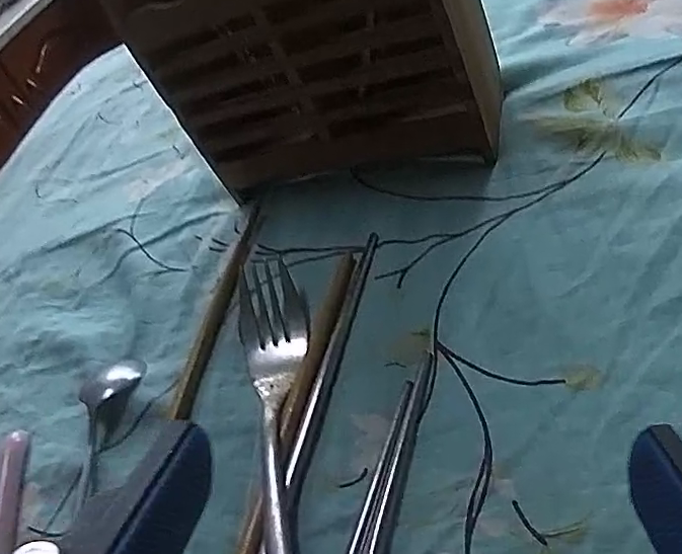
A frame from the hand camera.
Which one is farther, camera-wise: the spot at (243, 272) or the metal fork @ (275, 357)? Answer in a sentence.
Given the spot at (243, 272) and the metal fork @ (275, 357), the farther one from the lens is the spot at (243, 272).
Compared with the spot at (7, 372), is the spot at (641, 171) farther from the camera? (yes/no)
no
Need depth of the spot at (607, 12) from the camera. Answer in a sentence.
In this image, the depth of the spot at (607, 12) is roughly 29.0 cm.
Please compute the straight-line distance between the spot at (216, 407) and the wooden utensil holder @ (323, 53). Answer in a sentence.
The distance of the spot at (216, 407) from the wooden utensil holder @ (323, 53) is about 14.1 cm.
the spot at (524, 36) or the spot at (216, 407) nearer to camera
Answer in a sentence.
Measured from the camera, the closer of the spot at (524, 36) and the spot at (216, 407) is the spot at (216, 407).
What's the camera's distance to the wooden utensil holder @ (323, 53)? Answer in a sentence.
Seen from the camera, the wooden utensil holder @ (323, 53) lies at a depth of 23.2 cm.
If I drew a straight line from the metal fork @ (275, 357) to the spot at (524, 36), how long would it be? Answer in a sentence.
The spot at (524, 36) lies at a distance from the metal fork @ (275, 357) of about 21.1 cm.
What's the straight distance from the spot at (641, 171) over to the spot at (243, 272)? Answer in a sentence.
The distance of the spot at (641, 171) from the spot at (243, 272) is about 16.7 cm.
